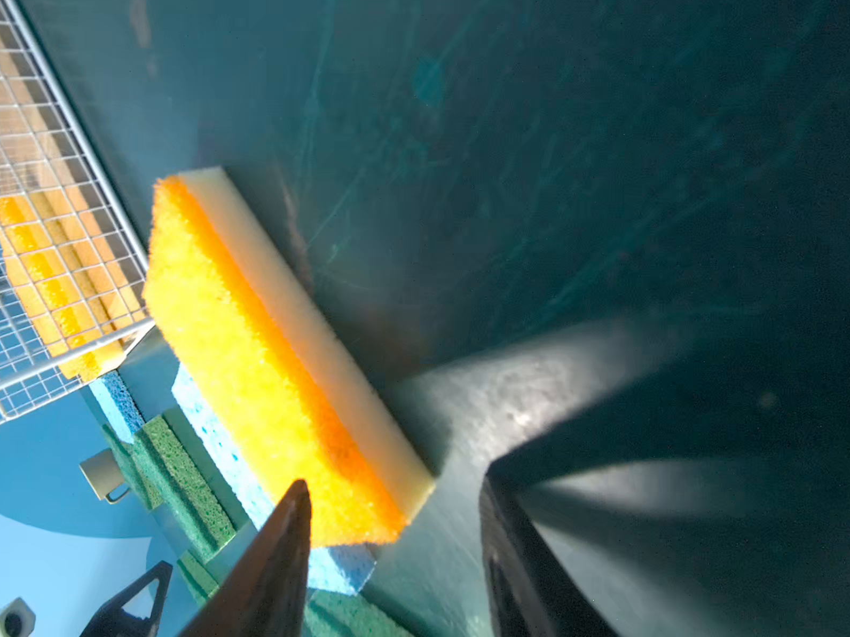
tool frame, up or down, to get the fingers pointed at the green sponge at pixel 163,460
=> down
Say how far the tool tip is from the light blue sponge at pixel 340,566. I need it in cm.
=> 7.1
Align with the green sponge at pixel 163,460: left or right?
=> left
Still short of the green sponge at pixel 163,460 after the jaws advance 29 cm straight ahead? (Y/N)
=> N.
